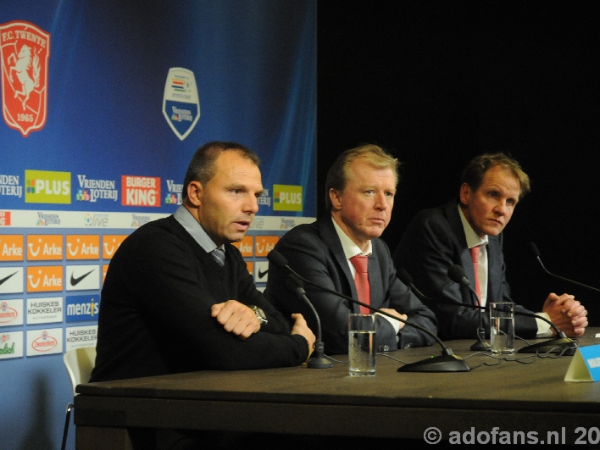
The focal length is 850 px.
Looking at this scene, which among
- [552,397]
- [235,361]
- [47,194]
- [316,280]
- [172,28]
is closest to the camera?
[552,397]

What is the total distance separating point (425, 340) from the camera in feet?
10.7

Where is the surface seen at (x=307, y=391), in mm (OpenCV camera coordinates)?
(17, 385, 1966)

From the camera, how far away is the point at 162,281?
2.51 metres

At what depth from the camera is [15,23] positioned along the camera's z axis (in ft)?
12.3

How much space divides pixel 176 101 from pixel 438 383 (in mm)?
2867

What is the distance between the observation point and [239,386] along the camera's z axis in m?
2.05

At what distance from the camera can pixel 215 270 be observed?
9.29 ft

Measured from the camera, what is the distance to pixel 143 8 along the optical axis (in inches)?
174

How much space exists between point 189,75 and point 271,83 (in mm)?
692

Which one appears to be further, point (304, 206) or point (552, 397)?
point (304, 206)

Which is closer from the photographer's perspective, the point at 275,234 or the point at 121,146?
the point at 121,146

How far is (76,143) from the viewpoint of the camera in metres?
3.99

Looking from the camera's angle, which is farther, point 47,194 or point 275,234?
point 275,234

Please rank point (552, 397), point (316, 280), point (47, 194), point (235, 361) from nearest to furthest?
point (552, 397), point (235, 361), point (316, 280), point (47, 194)

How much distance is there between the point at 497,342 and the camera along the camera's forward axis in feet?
9.31

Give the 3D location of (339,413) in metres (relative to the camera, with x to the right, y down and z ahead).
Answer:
(0.09, 0.42, 1.89)

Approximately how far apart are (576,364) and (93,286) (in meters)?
2.58

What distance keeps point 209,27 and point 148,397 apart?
3.16 metres

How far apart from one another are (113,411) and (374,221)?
1.66m

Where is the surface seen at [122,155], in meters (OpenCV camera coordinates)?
(-0.89, -0.35, 4.22)

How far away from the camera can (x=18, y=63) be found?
3748 millimetres

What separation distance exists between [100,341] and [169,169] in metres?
1.95
